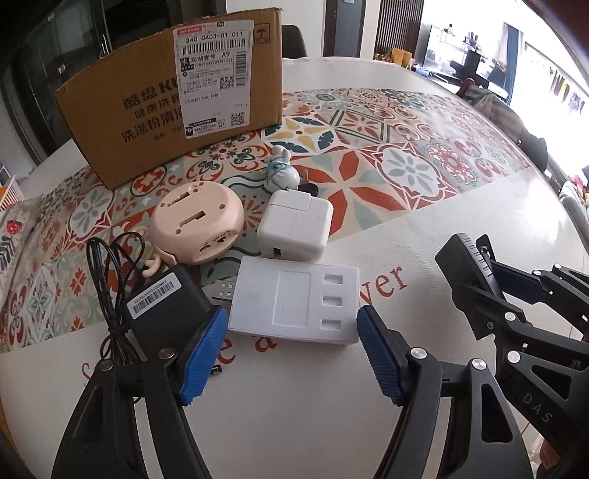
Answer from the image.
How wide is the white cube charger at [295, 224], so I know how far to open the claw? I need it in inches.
Close to 1.7 in.
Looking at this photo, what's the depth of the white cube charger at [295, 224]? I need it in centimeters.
I'd say 14.1 cm.
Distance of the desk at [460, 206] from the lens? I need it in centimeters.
I'd say 19.2 cm.
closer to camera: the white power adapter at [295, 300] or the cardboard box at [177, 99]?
The white power adapter is nearer.
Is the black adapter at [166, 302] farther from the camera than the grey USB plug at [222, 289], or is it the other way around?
The grey USB plug is further.
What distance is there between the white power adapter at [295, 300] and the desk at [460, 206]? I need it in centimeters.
It's about 20.6 cm.
